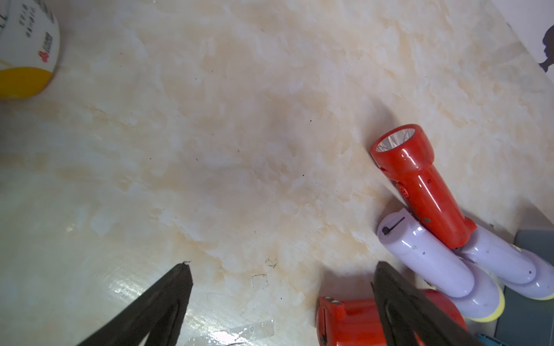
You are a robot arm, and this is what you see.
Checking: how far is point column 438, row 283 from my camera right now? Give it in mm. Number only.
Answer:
178
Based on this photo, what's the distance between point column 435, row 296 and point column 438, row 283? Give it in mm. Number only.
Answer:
12
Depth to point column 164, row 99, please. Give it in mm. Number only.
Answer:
146
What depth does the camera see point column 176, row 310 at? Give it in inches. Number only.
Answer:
3.4
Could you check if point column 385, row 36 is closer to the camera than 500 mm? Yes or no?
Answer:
Yes
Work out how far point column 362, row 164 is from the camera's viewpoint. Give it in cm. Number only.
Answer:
19.5
